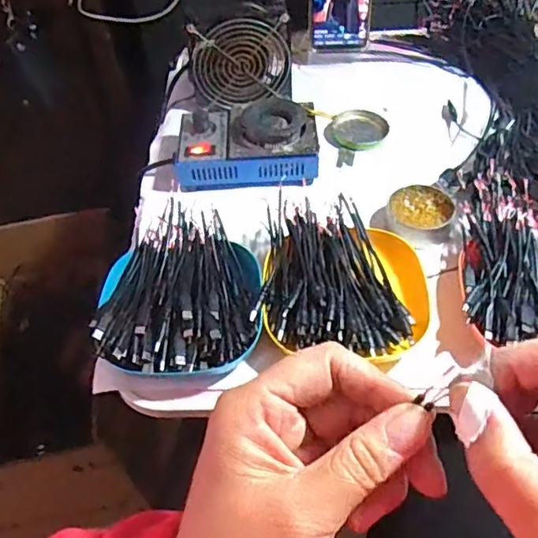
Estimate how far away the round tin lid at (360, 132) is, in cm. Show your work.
Edge pixels: (324, 130), (389, 130)
Actual size ≈ 7.7 cm
Size in the image = 389 − 324 = 65 px
Focal length ≈ 560 px
Distance = focal length × actual size / size in the image = 560 × 7.7 / 65 = 66.3 cm
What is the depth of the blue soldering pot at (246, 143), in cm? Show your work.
Edge pixels: (177, 149), (318, 141)
Actual size ≈ 15.5 cm
Size in the image = √((318 − 177)² + (149 − 141)²) = 141 px
Distance = focal length × actual size / size in the image = 560 × 15.5 / 141 = 61.6 cm
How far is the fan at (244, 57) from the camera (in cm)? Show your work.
Edge pixels: (189, 62), (290, 62)
Actual size ≈ 11.9 cm
Size in the image = 290 − 189 = 101 px
Distance = focal length × actual size / size in the image = 560 × 11.9 / 101 = 66.0 cm
